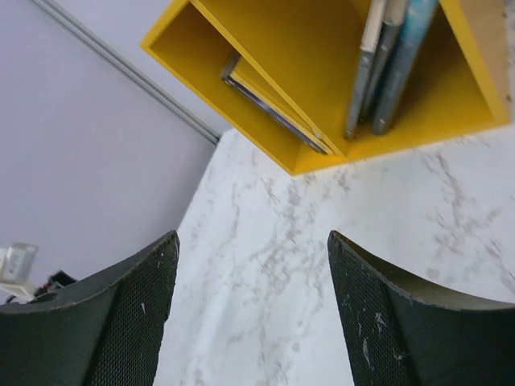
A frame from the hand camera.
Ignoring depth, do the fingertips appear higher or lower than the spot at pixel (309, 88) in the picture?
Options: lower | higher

lower

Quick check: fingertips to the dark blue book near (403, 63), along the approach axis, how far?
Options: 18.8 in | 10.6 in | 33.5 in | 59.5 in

10.6 in

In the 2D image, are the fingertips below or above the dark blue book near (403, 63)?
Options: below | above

below

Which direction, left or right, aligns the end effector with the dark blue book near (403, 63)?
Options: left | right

right

